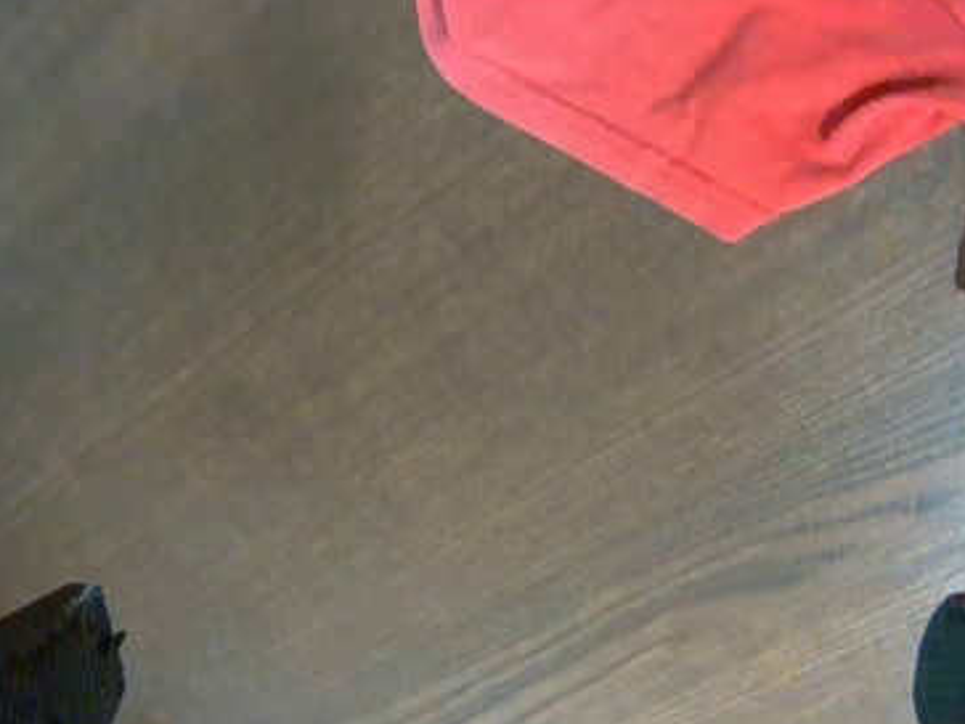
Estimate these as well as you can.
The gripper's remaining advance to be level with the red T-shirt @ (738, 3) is 0.22 meters.
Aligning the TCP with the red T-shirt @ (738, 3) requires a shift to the right.
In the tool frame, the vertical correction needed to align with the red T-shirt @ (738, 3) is 0.05 meters up.
